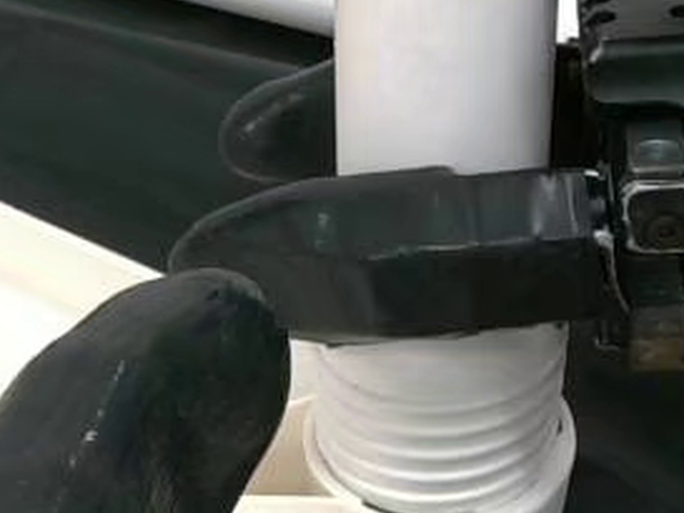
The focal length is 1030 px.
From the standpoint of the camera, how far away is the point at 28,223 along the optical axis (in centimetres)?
30.2

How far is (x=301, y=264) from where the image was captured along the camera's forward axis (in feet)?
0.519

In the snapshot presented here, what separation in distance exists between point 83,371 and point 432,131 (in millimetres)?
101

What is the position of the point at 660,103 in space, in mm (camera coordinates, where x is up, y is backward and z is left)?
(23, -150, -49)

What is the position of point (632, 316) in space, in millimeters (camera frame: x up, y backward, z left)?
(-10, -157, -46)

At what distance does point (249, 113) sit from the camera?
216 mm

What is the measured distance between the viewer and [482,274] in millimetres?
151

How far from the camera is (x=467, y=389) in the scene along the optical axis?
0.625ft

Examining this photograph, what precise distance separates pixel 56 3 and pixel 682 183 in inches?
15.32

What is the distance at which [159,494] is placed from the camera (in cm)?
7.3

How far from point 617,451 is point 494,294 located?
0.125 m

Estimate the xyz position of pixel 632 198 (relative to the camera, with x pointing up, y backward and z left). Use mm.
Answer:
(8, -140, -41)

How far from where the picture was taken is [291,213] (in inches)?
6.21

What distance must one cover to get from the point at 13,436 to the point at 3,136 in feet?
1.168

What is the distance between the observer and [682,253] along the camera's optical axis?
0.489 ft

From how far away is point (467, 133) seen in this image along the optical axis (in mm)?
165

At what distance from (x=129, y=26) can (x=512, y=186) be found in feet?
1.081
